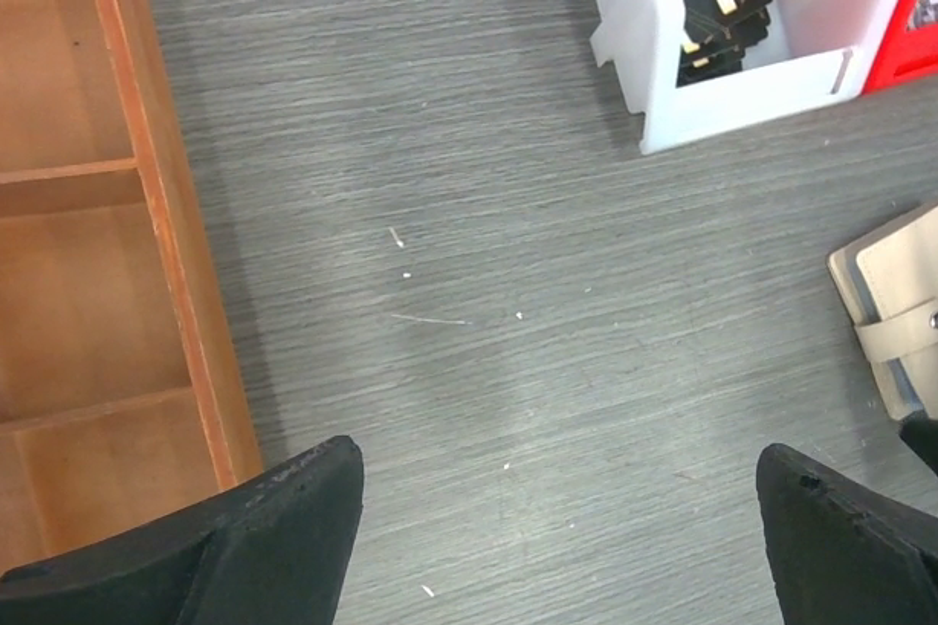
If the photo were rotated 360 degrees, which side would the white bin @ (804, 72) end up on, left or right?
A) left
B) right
B) right

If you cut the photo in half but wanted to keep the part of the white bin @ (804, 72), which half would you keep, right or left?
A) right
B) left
A) right

